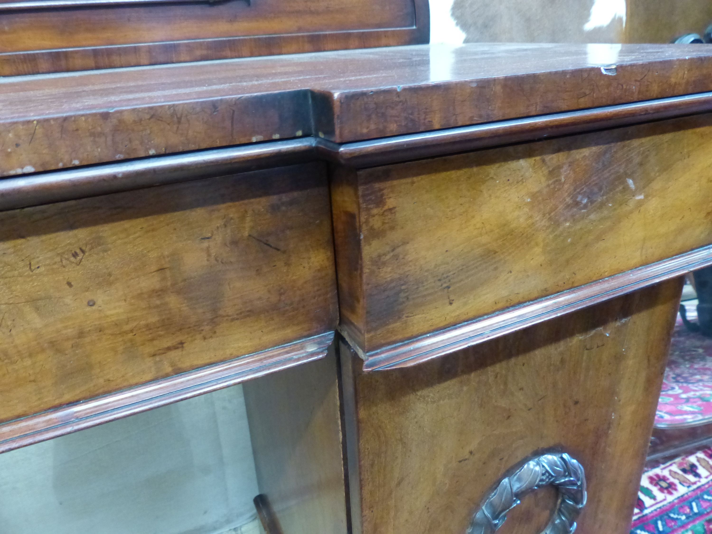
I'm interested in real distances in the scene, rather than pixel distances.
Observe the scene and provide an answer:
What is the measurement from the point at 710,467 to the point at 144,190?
1.23 metres

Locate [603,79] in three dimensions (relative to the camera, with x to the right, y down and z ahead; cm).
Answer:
(15, -12, 31)

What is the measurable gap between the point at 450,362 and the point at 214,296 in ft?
0.64

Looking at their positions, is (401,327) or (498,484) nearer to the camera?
(401,327)

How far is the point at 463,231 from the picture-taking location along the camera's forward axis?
0.33 metres

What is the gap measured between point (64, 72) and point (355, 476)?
1.66 ft

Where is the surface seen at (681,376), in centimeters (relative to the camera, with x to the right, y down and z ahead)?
(72, 24, 111)

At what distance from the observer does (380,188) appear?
0.94 feet

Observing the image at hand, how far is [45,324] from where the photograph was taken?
27 cm

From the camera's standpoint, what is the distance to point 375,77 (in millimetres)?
308

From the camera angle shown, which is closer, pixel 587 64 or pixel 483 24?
pixel 587 64

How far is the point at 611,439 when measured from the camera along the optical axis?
55 cm

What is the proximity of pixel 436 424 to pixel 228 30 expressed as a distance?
19.9 inches

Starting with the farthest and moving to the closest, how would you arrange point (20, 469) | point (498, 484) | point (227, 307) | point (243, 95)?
point (20, 469) > point (498, 484) > point (227, 307) > point (243, 95)

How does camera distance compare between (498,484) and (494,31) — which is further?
(494,31)

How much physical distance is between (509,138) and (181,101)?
19cm

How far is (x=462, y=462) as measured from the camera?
17.5 inches

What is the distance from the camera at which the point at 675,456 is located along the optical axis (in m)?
1.06

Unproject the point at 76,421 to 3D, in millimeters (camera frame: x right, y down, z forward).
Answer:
(-167, 93, 299)

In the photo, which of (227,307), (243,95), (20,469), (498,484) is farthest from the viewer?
(20,469)

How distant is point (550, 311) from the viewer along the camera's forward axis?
0.38m

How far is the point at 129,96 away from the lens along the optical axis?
0.29 metres

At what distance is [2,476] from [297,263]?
72 centimetres
